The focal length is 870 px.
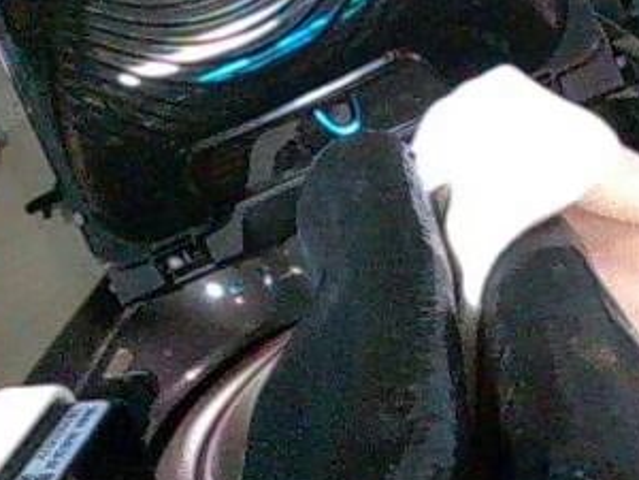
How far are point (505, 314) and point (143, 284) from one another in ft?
2.377

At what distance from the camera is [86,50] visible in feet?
2.299

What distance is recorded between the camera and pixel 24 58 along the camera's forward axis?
0.716 meters

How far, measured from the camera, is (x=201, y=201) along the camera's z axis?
0.735 metres

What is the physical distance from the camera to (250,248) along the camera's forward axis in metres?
0.746

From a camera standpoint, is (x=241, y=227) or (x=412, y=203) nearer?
(x=412, y=203)

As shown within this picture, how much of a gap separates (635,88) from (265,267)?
0.336m

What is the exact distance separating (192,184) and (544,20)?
1.032 ft

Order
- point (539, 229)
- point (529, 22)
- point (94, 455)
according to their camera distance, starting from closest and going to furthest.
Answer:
point (539, 229) → point (94, 455) → point (529, 22)

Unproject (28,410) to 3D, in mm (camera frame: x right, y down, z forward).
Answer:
(-55, 32, 173)

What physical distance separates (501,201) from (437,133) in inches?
0.82

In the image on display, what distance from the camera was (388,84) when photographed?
68.2 cm

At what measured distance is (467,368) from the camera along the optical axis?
2.90 inches

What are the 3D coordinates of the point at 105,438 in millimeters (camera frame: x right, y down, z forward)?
(-38, 35, 160)

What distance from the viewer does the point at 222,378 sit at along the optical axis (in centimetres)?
74.5

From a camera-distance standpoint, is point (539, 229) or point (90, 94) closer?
point (539, 229)

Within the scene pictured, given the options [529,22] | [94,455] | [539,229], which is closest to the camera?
[539,229]

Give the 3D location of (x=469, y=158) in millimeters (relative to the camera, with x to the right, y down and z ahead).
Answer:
(16, -8, 88)

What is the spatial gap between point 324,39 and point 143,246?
9.48 inches

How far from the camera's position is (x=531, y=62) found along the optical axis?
648mm

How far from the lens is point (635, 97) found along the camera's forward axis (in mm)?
628

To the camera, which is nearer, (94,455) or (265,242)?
(94,455)
